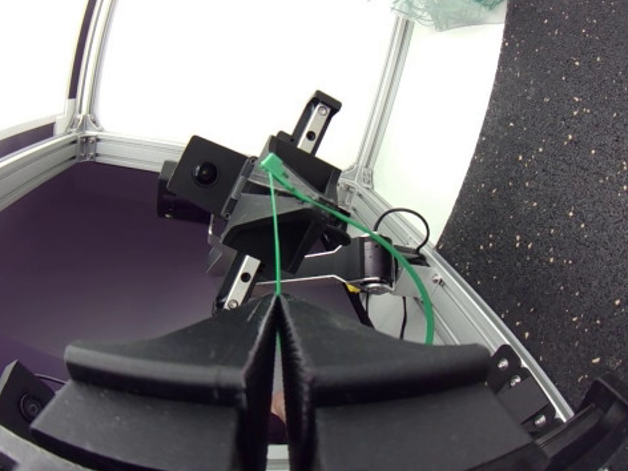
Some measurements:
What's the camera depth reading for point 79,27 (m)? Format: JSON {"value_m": 0.407}
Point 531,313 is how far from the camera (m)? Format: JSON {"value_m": 0.285}
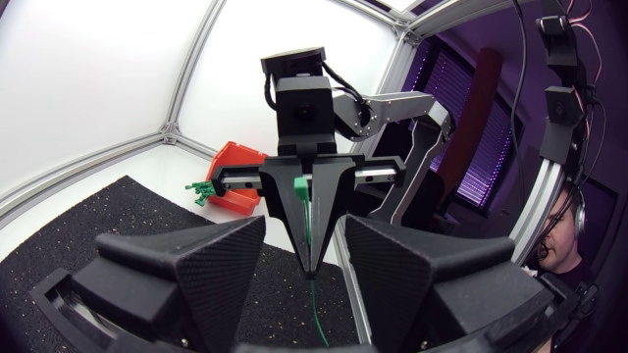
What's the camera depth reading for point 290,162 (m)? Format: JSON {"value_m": 0.170}
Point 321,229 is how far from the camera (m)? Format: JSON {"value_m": 0.124}
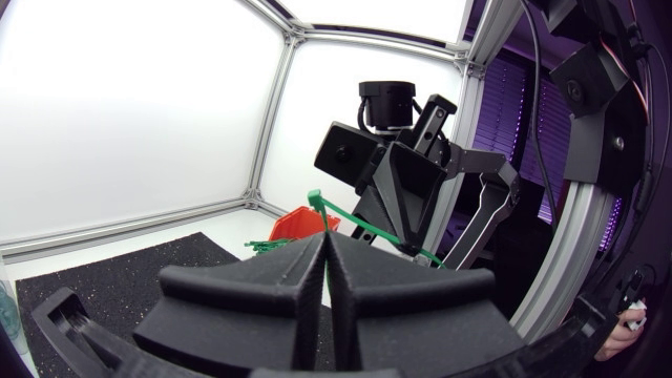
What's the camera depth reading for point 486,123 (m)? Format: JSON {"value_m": 2.042}
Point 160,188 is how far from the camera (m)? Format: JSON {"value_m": 0.588}
